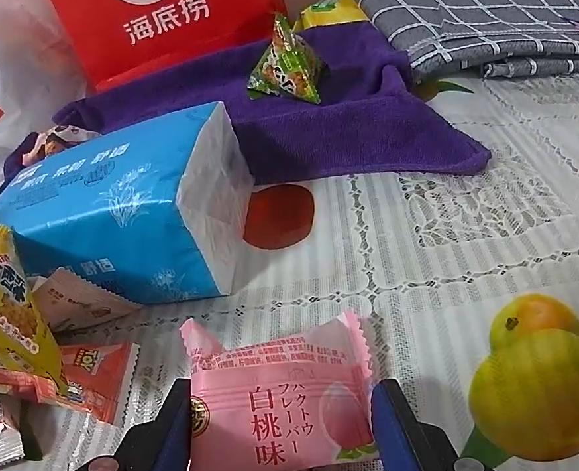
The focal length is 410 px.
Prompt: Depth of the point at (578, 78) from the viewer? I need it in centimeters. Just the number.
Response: 26.7

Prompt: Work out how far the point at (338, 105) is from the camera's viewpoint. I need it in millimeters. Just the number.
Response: 209

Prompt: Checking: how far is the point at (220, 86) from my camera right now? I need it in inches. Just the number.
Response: 15.2

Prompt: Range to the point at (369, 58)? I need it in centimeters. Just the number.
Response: 29.9

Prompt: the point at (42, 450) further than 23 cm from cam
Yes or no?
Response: no

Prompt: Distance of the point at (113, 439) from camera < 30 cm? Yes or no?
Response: yes

